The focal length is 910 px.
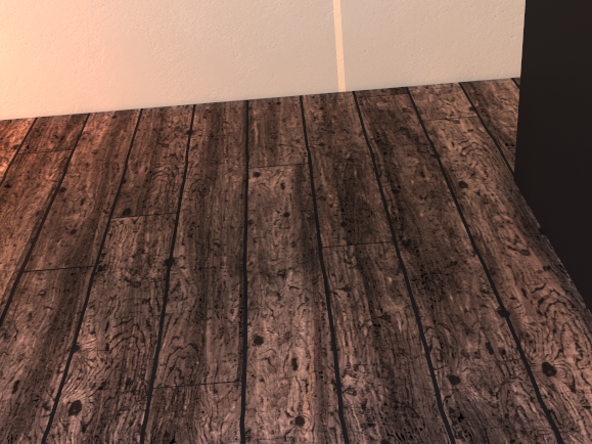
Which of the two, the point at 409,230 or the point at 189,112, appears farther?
the point at 189,112

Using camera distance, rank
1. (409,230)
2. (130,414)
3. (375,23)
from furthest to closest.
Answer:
(375,23)
(409,230)
(130,414)

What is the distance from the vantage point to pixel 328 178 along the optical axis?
117 inches

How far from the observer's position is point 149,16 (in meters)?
3.51

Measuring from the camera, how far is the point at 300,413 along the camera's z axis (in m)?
1.93

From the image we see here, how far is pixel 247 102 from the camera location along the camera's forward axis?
3.66m

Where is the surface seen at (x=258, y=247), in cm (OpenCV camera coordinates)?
(-11, 7, 259)

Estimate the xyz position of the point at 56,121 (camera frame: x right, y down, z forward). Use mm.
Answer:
(-950, -397, 3640)

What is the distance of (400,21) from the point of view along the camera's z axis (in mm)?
3560

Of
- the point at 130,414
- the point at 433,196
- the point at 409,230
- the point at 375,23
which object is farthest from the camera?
the point at 375,23

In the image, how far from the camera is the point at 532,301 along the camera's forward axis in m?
2.24

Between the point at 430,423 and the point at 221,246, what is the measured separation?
3.16 feet

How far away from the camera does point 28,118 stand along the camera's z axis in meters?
3.70

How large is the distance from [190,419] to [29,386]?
1.39ft

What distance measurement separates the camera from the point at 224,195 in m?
2.91

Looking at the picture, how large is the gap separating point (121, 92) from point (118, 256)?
48.5 inches

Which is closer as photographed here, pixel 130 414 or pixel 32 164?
pixel 130 414

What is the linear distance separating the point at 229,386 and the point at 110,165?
4.57ft

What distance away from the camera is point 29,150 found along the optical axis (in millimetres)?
3381

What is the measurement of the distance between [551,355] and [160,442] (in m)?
0.90

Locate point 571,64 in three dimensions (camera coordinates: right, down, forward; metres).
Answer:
(0.66, -0.37, 2.19)

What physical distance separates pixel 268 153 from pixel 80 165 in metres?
0.67
